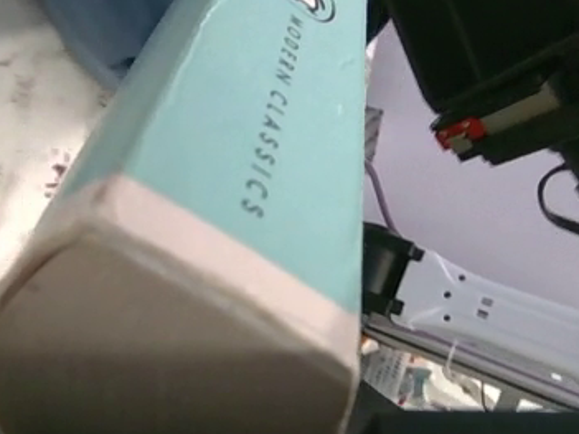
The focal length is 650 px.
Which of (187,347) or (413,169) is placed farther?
(413,169)

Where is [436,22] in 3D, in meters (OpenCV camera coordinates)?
(0.052, -0.069, 0.234)

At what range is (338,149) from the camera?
7.5 cm

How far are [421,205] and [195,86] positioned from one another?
833mm

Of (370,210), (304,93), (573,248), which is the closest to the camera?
(304,93)

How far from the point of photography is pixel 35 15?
0.930 feet

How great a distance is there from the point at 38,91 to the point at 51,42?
24mm

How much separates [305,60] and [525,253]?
82.1 cm

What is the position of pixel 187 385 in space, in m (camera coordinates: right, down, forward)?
(-0.008, 0.013, 0.050)

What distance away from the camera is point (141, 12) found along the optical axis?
286mm

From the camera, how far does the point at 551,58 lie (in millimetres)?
201

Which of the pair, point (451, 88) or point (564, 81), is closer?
point (564, 81)

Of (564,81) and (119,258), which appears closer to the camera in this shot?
(119,258)

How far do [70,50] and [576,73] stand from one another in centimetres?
22.7

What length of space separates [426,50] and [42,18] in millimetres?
172

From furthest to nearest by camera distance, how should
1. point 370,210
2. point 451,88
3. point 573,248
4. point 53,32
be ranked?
1. point 370,210
2. point 573,248
3. point 53,32
4. point 451,88

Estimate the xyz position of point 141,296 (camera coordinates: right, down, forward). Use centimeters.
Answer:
(-1.1, 0.6, 4.9)

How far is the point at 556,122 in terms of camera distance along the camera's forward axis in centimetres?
20.4

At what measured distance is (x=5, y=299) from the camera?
1.97 inches

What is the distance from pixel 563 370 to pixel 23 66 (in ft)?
1.413

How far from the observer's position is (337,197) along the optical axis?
0.069 m

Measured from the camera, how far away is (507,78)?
0.706 ft

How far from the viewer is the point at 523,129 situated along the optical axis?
214mm
